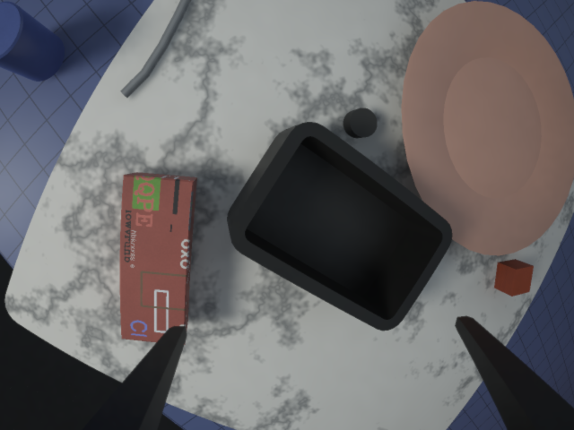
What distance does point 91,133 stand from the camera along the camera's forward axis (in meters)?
0.187

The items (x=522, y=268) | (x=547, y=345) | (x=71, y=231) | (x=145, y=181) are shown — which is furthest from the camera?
(x=547, y=345)

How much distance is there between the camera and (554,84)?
232mm

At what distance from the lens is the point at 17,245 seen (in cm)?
18.7

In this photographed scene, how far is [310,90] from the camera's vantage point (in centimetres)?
20.9

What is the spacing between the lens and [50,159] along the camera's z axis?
18.5cm

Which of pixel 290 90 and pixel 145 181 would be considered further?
pixel 290 90

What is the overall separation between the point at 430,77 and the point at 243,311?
191mm

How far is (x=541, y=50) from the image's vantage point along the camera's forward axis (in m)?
0.223

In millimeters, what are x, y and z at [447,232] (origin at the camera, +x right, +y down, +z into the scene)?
(91, 10, 193)

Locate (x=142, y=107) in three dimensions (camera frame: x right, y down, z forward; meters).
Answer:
(-0.083, -0.061, 0.191)

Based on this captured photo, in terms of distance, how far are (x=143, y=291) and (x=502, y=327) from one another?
287 millimetres

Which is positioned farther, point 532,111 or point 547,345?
point 547,345

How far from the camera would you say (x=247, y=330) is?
0.736 feet

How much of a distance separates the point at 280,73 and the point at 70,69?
0.128 metres

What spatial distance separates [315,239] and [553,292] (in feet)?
0.842

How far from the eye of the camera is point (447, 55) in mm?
212
